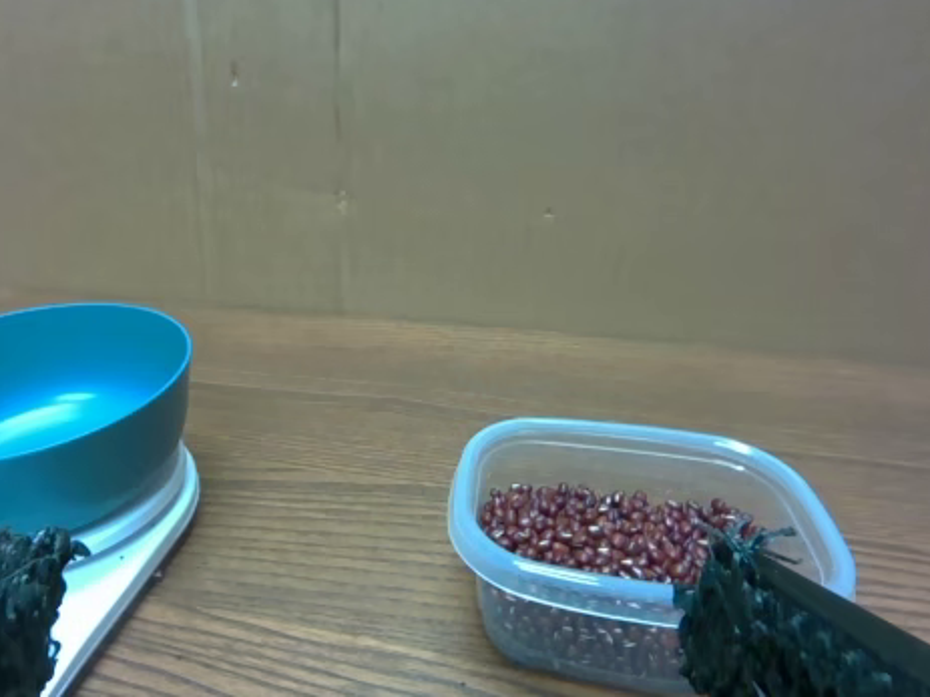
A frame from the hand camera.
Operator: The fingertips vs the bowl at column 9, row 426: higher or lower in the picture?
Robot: lower
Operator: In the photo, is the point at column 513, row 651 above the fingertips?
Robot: no
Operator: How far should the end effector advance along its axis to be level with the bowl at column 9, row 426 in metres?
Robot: 0.260
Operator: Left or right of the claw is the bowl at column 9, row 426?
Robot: left
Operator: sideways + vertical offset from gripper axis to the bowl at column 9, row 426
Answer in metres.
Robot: left: 0.229; down: 0.144
